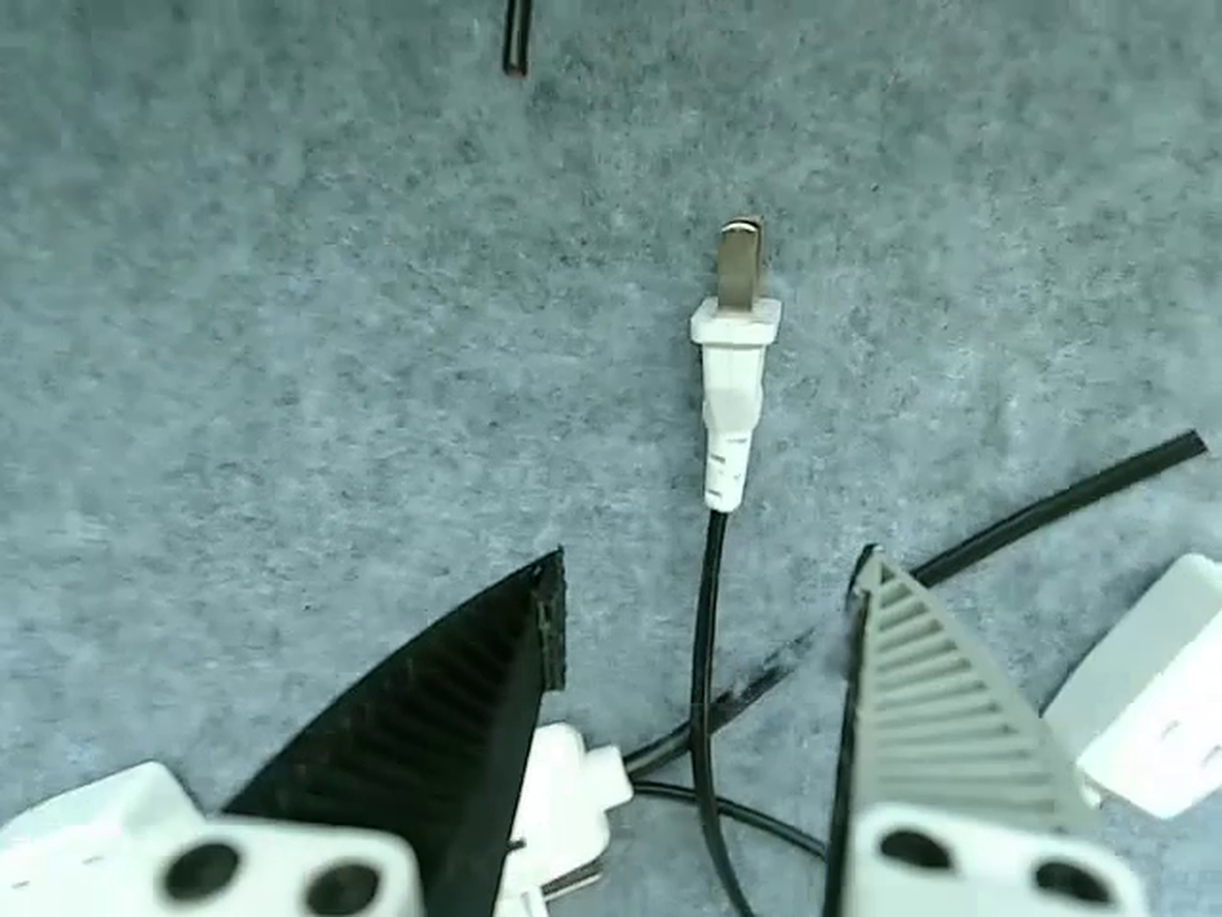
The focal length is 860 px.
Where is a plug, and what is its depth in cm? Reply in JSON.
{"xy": [736, 323], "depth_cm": 15.6}
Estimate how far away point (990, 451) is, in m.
0.172
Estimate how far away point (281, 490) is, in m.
0.175
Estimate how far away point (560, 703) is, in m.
0.190
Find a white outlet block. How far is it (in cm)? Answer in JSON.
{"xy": [1135, 717], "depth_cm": 16.9}
